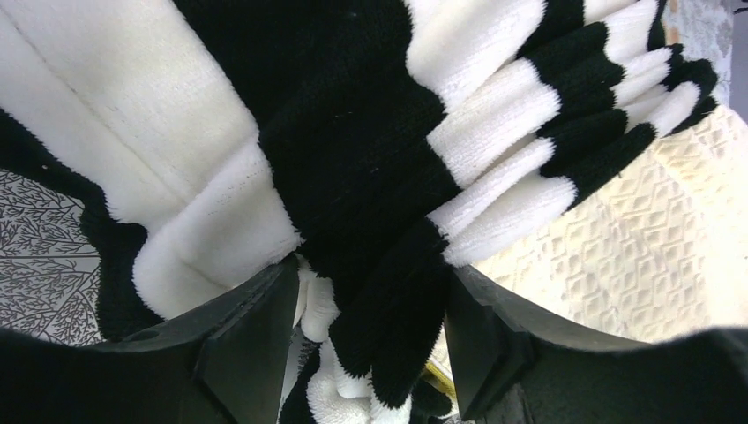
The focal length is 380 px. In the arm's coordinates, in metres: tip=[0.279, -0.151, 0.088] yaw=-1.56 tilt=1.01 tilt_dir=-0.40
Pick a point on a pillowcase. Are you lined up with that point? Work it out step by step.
Pillowcase: at (353, 159)
Going straight down, the gripper lands at: (370, 263)
Error right in the image ≈ -0.023 m
Error up in the image ≈ 0.035 m
Image right, in the arm's axes = (cos(yaw), sin(yaw)) = (cos(-1.56), sin(-1.56)) = (0.011, -1.000)
Image up, in the arm's axes = (-sin(yaw), cos(yaw)) = (1.000, 0.011)
Move = error right × image right + error up × image up = -0.023 × (0.011, -1.000) + 0.035 × (1.000, 0.011) = (0.035, 0.023) m
New position = tip + move = (0.279, -0.151) + (0.035, 0.023) = (0.314, -0.128) m
Length of the move = √(0.035² + 0.023²) = 0.042 m
Lined up (within 0.02 m)? 0.042 ≥ 0.02, so no
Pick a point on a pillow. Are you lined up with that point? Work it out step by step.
Pillow: at (635, 247)
Going straight down, the gripper lands at: (370, 263)
Error right in the image ≈ 0.178 m
Error up in the image ≈ 0.001 m
Image right, in the arm's axes = (cos(yaw), sin(yaw)) = (cos(-1.56), sin(-1.56)) = (0.011, -1.000)
Image up, in the arm's axes = (-sin(yaw), cos(yaw)) = (1.000, 0.011)
Move = error right × image right + error up × image up = 0.178 × (0.011, -1.000) + 0.001 × (1.000, 0.011) = (0.003, -0.178) m
New position = tip + move = (0.279, -0.151) + (0.003, -0.178) = (0.282, -0.329) m
Length of the move = √(0.003² + (-0.178)²) = 0.178 m
Lined up (within 0.02 m)? 0.178 ≥ 0.02, so no
